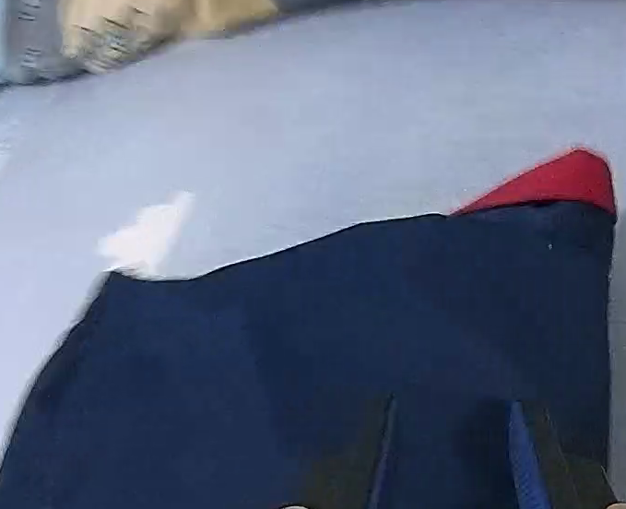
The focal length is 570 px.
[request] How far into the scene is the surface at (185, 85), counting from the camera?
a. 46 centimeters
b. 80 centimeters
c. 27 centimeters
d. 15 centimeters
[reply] a. 46 centimeters
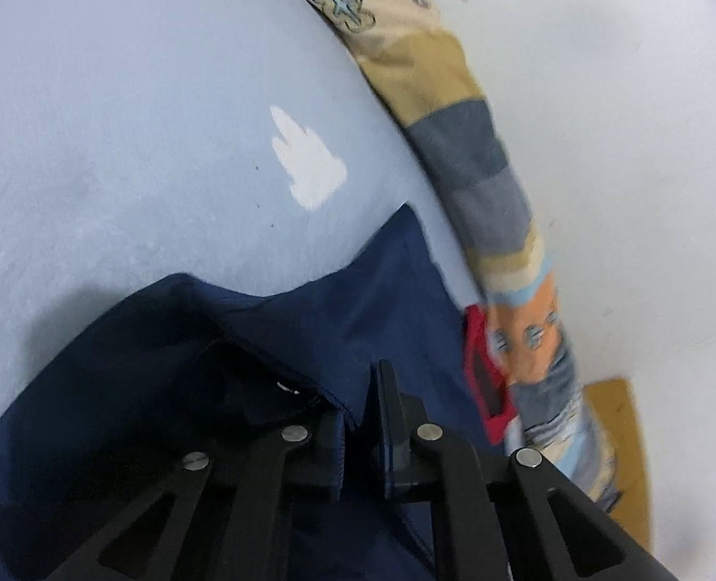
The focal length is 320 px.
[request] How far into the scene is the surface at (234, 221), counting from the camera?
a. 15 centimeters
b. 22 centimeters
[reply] a. 15 centimeters
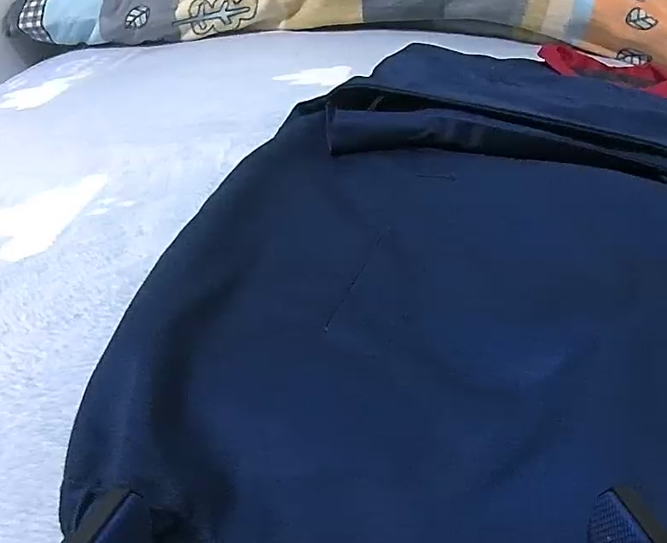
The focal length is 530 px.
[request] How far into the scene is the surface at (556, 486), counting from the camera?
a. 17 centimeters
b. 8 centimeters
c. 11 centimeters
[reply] c. 11 centimeters
